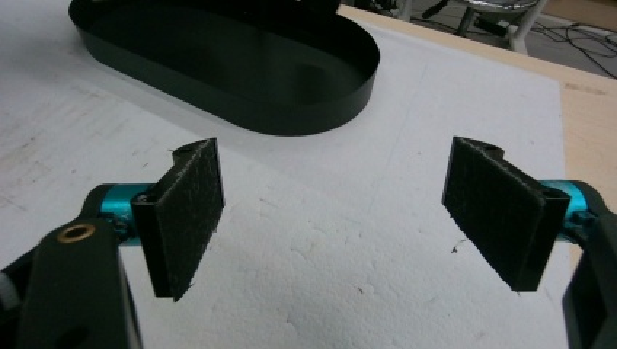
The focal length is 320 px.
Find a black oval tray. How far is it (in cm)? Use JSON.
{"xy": [271, 61], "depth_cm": 29.7}
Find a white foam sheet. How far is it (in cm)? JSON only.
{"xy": [332, 272], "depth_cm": 17.3}
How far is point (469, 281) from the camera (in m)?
0.17
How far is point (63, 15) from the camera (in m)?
0.33
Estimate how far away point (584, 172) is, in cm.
23.3
